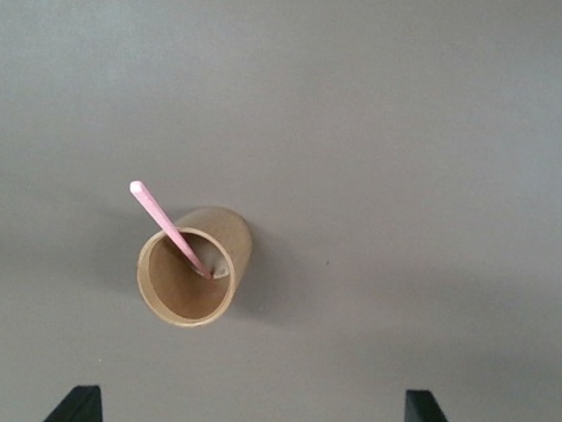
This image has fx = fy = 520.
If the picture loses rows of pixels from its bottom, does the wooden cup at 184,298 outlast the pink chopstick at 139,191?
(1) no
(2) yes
(1) no
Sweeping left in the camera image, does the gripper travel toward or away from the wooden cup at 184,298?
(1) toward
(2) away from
(1) toward
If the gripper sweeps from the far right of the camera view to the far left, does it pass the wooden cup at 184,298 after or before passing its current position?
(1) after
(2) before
(1) after
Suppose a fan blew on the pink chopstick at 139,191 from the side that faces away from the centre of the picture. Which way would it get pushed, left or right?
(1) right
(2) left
(1) right
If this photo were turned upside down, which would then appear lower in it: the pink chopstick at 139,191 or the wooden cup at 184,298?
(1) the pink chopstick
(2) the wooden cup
(1) the pink chopstick
